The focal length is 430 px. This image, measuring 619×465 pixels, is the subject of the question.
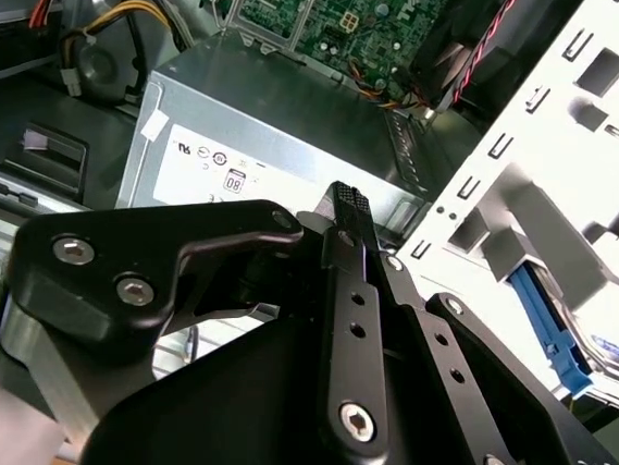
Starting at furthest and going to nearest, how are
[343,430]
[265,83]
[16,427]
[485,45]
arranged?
1. [16,427]
2. [265,83]
3. [485,45]
4. [343,430]

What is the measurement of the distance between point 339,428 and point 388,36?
0.968ft

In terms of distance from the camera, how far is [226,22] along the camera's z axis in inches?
10.98

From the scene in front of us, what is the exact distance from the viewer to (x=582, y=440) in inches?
3.30

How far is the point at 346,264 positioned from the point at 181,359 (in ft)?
1.489

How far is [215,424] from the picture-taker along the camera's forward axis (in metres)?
0.062

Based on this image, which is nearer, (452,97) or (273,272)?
(273,272)

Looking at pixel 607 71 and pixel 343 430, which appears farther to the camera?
pixel 607 71

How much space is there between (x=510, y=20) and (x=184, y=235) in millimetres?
152

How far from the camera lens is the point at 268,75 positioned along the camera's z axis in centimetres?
25.6

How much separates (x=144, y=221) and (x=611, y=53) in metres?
0.324

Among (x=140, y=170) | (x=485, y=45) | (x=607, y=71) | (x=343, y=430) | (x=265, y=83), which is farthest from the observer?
(x=607, y=71)

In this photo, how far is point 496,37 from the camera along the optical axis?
0.169 metres

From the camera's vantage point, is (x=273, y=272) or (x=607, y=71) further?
(x=607, y=71)

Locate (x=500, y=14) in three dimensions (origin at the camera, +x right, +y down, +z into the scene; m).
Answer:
(0.071, -0.080, 0.157)

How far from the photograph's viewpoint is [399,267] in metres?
0.127

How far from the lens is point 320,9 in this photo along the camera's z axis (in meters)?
0.292

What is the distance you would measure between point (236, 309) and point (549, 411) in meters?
0.073

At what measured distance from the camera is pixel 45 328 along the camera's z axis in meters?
0.069

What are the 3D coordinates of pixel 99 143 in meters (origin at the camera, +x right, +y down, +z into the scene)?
(-0.145, -0.062, 0.299)

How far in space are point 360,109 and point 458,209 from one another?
122 mm

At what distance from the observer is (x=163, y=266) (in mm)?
80

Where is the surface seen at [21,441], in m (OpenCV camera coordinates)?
(-0.262, 0.190, 0.387)
